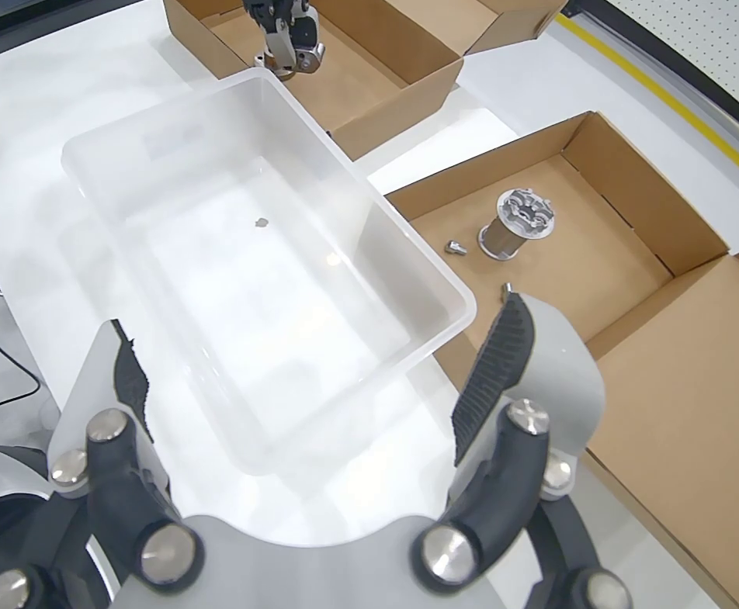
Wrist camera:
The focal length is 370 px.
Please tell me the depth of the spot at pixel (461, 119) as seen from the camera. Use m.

0.493 m.

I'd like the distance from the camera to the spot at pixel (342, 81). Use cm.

46.9 cm.

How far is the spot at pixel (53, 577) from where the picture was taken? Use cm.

6.1 cm.

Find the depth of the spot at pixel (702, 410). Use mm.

297 mm.

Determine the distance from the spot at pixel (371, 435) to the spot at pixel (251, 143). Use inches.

12.9 in.

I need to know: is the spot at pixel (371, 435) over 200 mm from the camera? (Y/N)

Y.

